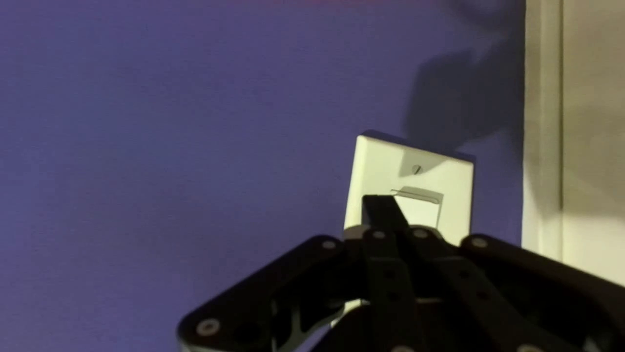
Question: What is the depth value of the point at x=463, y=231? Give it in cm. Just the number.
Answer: 21.8

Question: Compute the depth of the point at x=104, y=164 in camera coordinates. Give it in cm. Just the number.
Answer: 18.3

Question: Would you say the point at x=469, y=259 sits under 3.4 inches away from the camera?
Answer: No.

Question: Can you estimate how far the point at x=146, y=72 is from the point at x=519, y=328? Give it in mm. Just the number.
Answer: 198

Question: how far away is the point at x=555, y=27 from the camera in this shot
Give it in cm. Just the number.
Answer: 24.6

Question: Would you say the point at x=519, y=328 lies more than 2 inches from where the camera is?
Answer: Yes.

